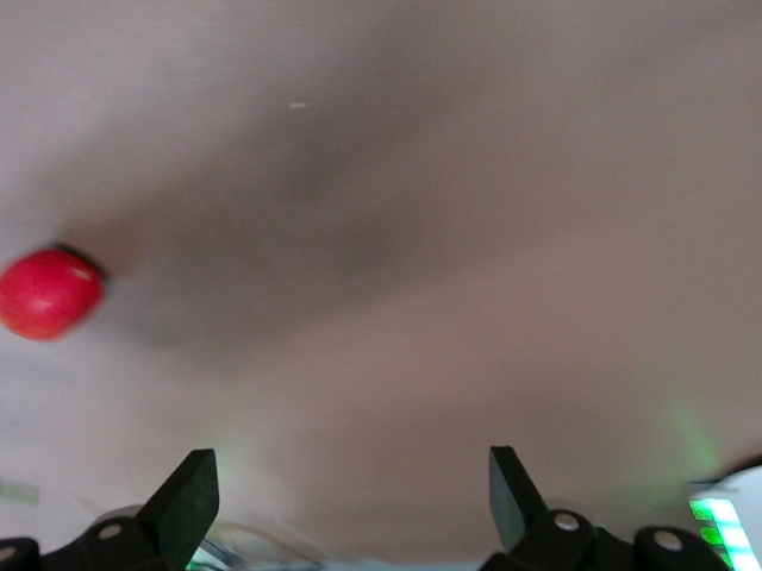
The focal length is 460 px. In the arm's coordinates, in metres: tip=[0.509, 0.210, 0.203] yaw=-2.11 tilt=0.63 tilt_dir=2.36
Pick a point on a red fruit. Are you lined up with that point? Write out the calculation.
Red fruit: pixel (51, 288)
Going straight down, the gripper lands at: (416, 177)
Error right in the picture: about -0.283 m
Error up in the picture: about -0.090 m
Picture right, in the arm's axes = (cos(yaw), sin(yaw)) = (cos(-2.11), sin(-2.11)) = (-0.513, -0.858)
Picture up, in the arm's axes = (-sin(yaw), cos(yaw)) = (0.858, -0.513)
Move = error right * picture right + error up * picture up = -0.283 * (-0.513, -0.858) + (-0.090) * (0.858, -0.513) = (0.068, 0.289) m
Target = tip + move = (0.509, 0.210) + (0.068, 0.289) = (0.577, 0.499) m
Length of the move = sqrt(0.068^2 + 0.289^2) = 0.297 m
Lined up (within 0.02 m)? 0.297 >= 0.02, so no
